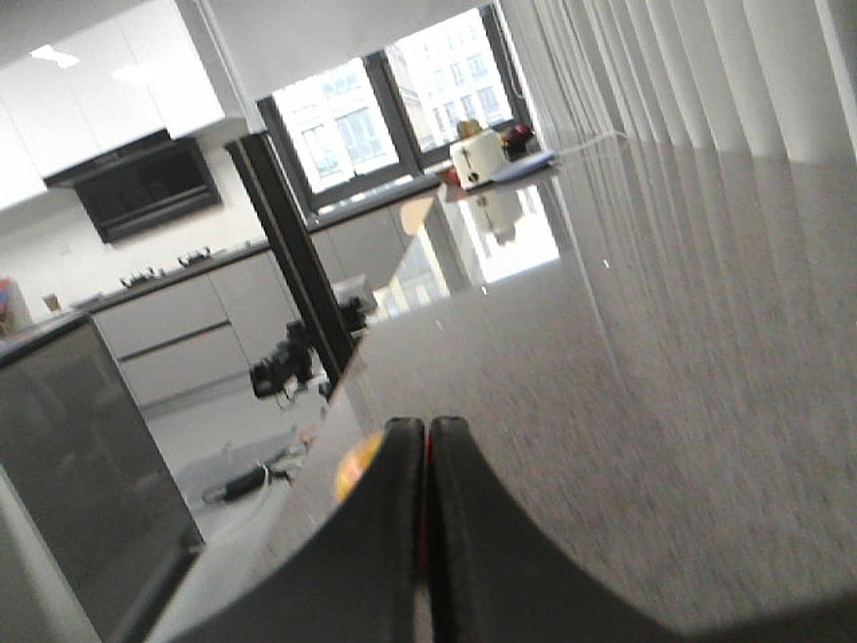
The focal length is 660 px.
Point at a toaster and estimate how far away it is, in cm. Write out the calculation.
Position in the image: (477, 157)
Opposite edges: (456, 167), (502, 150)
Apparent span = sqrt((502 - 456)^2 + (167 - 150)^2) = 49 px
True span ≈ 16.9 cm
Distance = focal length * true span / apparent span = 660 * 16.9 / 49 = 227.6 cm
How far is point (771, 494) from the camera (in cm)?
32.2
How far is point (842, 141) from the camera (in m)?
0.848
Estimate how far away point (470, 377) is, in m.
0.626
